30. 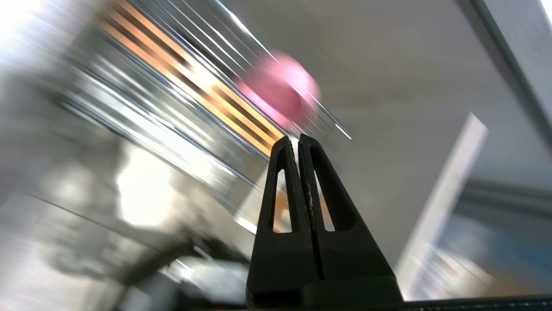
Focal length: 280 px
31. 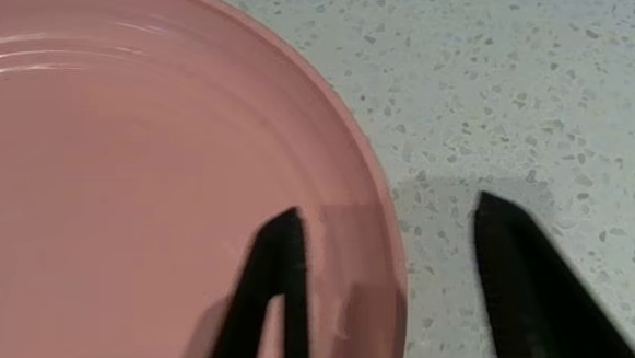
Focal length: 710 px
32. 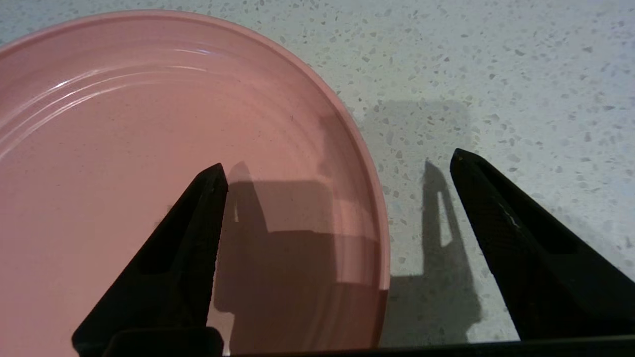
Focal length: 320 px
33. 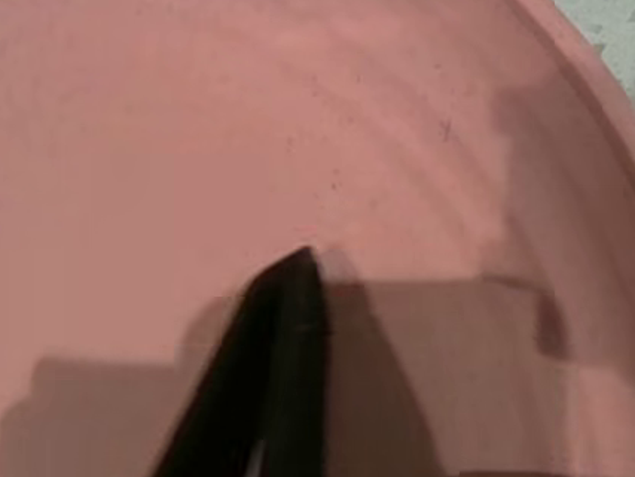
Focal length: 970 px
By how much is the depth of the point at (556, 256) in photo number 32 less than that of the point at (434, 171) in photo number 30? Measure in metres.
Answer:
0.241 meters
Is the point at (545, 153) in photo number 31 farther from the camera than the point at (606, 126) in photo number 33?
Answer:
yes
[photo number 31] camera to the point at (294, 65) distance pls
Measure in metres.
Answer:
around 0.207 meters
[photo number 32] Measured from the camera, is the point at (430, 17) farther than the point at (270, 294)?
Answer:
yes
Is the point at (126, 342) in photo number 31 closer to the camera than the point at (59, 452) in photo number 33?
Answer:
no
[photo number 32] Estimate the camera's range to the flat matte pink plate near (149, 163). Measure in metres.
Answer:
around 0.148 meters
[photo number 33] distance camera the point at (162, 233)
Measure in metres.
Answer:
around 0.152 meters
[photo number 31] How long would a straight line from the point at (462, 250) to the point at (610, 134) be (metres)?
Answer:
around 0.066 meters
